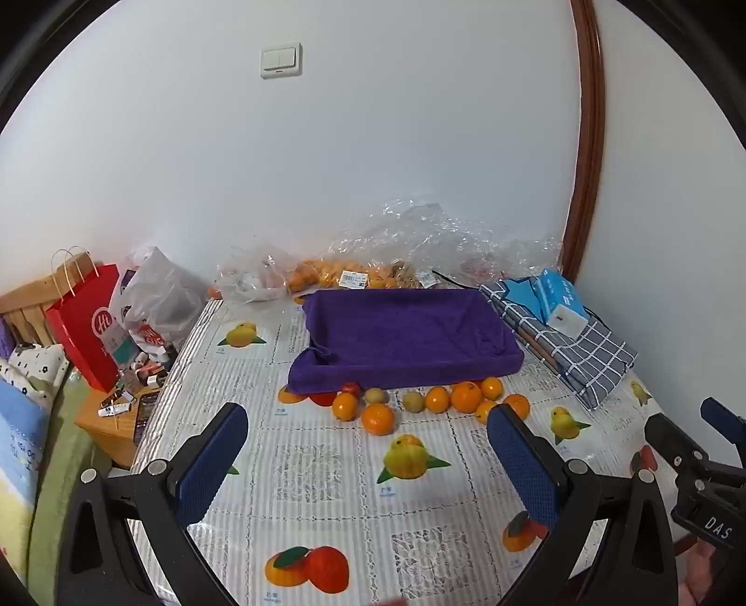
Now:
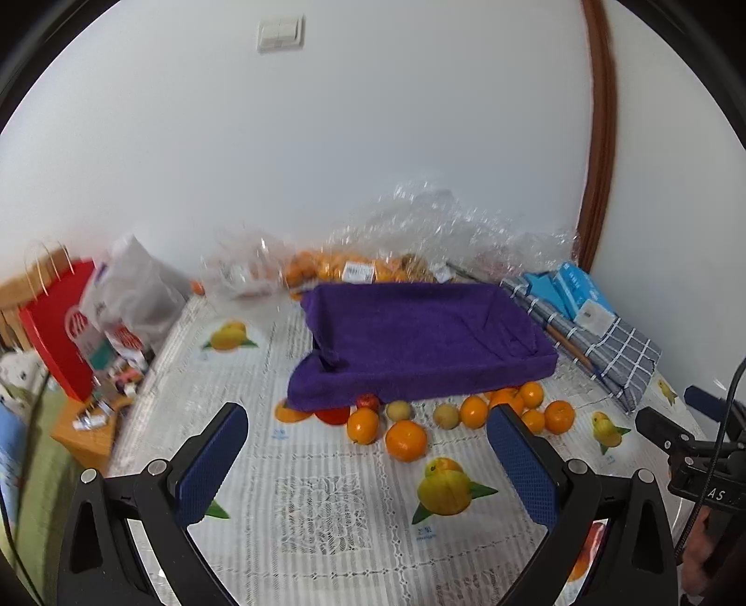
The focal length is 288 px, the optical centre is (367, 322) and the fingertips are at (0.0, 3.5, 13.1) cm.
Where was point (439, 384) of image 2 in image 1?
[412, 376]
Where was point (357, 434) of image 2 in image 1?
[340, 413]
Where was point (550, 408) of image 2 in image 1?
[507, 400]
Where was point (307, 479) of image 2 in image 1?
[299, 446]
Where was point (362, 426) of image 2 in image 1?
[344, 406]
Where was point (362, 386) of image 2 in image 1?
[347, 376]
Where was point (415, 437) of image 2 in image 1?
[383, 416]
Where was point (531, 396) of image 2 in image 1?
[490, 389]
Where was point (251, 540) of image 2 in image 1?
[254, 491]
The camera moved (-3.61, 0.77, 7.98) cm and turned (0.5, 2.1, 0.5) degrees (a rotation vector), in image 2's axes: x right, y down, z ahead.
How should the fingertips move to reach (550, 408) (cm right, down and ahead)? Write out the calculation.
Same point in image 1: (507, 400)
Lens distortion: too large to triangulate
Depth ≈ 27.8 cm
Right of the camera ≈ 21.5 cm
Down from the camera ≈ 10.1 cm
Offset = (right, down, depth) − fingertips = (21.5, 10.1, 27.8) − (0.0, 3.5, 13.1) = (21.5, 6.6, 14.7) cm
Between the fingers? no
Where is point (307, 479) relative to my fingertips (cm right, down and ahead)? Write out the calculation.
Same point in image 1: (299, 446)
Lens distortion: too large to triangulate
Depth ≈ 23.3 cm
Right of the camera ≈ -5.6 cm
Down from the camera ≈ 14.5 cm
Offset = (right, down, depth) − fingertips = (-5.6, 14.5, 23.3) − (0.0, 3.5, 13.1) = (-5.6, 11.0, 10.2) cm
Between the fingers? no
